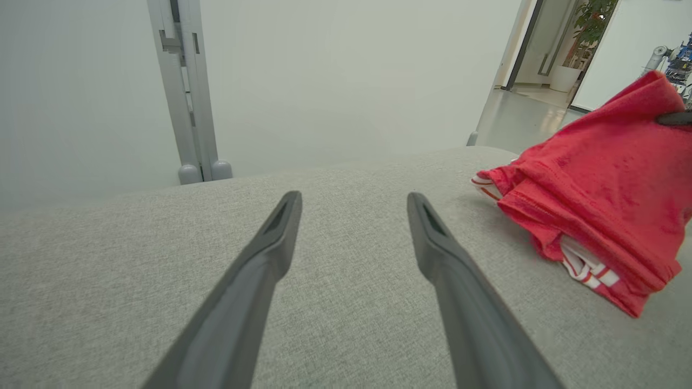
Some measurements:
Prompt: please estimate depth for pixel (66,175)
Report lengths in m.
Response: 0.477m, roughly.

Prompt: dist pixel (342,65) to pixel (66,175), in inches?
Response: roughly 24.3in

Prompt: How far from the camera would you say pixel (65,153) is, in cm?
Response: Approximately 46.3cm.

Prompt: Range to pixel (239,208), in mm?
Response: Looks like 266mm.

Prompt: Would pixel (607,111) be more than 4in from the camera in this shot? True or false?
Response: True

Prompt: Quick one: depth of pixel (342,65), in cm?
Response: It's about 65.5cm away.

